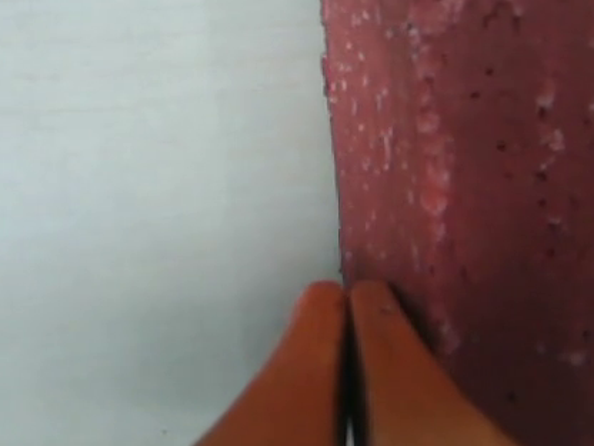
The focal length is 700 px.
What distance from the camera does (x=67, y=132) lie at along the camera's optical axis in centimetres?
13.7

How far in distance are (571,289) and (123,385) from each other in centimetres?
9.0

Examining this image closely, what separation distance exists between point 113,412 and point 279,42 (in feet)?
0.267

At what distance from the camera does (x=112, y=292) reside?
14.4cm

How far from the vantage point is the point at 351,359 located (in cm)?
10.0

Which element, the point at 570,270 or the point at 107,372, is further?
the point at 107,372

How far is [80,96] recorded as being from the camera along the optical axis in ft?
0.445

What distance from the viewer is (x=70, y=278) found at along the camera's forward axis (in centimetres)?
14.2

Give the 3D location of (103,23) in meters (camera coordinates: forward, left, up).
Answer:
(0.134, 0.037, 0.038)

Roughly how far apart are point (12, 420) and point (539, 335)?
10.2 cm

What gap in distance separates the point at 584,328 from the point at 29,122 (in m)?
0.103

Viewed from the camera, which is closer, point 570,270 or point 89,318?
point 570,270

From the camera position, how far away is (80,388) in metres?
0.146

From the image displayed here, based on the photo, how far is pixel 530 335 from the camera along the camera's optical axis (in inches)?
3.98

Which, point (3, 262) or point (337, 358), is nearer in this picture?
point (337, 358)

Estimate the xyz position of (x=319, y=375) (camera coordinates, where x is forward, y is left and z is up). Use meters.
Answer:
(0.088, -0.003, -0.018)

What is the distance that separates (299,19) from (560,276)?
0.074 metres

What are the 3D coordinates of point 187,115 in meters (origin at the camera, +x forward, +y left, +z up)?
(0.140, 0.022, 0.021)

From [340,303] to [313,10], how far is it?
65 millimetres

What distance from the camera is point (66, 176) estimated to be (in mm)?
138

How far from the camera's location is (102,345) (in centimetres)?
14.5
